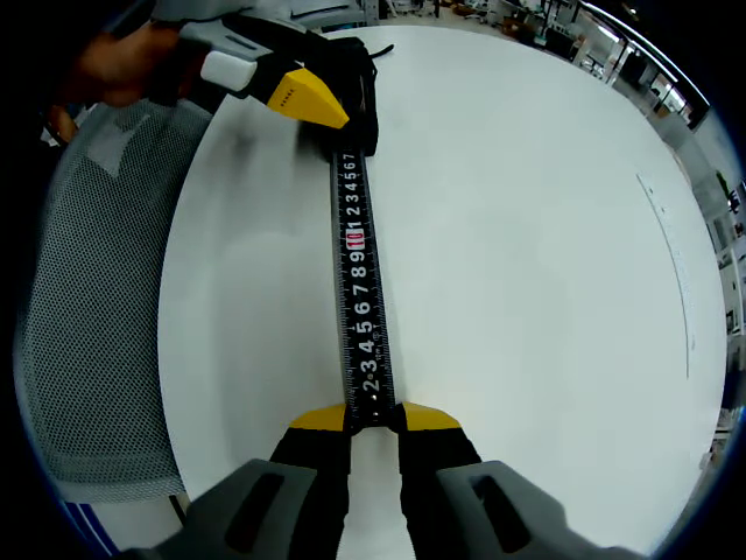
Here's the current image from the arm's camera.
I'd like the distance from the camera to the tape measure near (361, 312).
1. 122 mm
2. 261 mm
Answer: 1
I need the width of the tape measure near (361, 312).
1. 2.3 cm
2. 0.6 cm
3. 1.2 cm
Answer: 1
